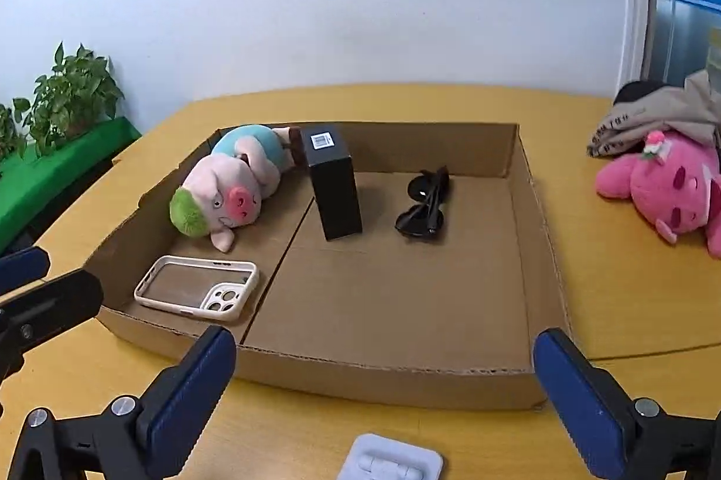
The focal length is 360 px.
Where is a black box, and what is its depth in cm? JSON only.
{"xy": [335, 189], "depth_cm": 36.4}
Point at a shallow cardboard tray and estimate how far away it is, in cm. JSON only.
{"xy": [543, 242], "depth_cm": 27.4}
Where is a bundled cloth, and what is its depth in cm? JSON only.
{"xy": [666, 119], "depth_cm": 40.2}
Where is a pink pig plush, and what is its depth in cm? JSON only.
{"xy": [232, 186], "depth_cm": 37.4}
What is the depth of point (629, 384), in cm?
23.1
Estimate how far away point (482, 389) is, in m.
0.203
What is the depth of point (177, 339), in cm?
22.5
